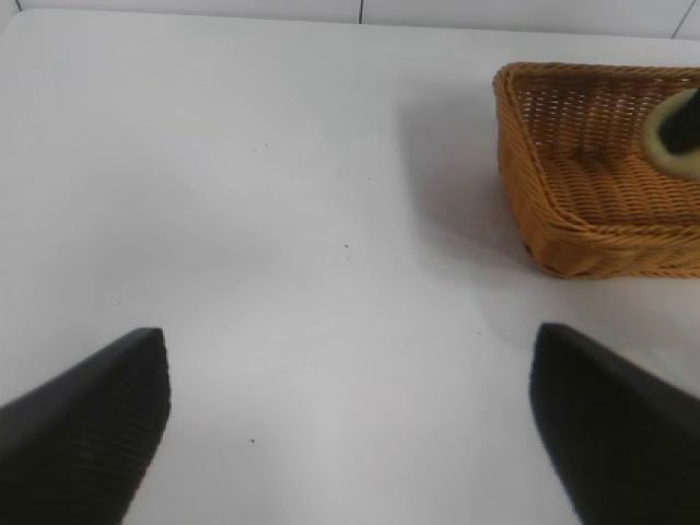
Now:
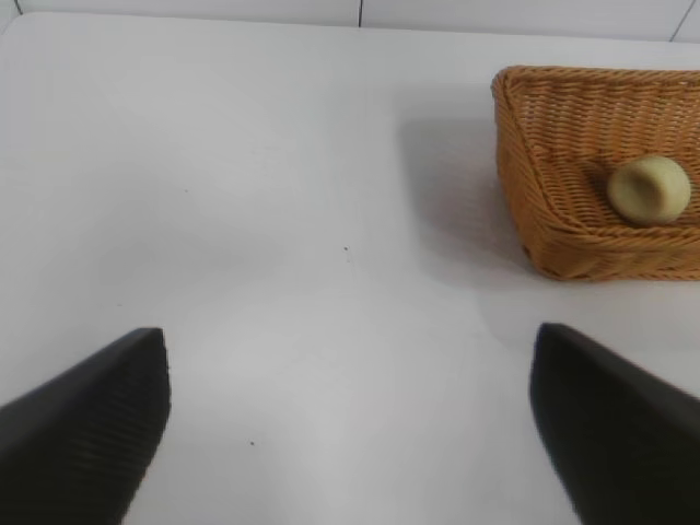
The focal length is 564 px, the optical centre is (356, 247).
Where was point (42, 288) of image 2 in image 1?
[42, 285]
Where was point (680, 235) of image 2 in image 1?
[682, 233]
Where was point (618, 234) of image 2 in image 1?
[620, 232]
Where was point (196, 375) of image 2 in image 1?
[196, 373]
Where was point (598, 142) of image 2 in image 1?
[600, 139]
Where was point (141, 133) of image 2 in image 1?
[141, 130]
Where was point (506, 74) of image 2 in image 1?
[508, 71]
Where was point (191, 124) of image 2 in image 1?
[192, 121]
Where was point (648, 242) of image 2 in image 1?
[649, 239]
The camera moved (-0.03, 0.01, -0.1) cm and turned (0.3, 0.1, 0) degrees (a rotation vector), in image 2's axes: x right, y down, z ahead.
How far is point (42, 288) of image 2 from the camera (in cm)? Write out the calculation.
In image 1: (42, 285)
Lens distortion: small
With the camera's turn undone = (42, 285) rotated by (-0.3, -0.1, 0) degrees = (41, 288)
Parallax in x = 41 − 42 = -1 px, too small to triangulate
Depth by eye ≈ 40.9 cm
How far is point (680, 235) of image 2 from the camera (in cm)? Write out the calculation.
In image 1: (682, 233)
Lens distortion: small
With the camera's turn undone = (682, 233) rotated by (-0.3, -0.1, 0) degrees = (681, 236)
Parallax in x = 681 − 680 = 1 px, too small to triangulate
Depth by eye ≈ 37.8 cm
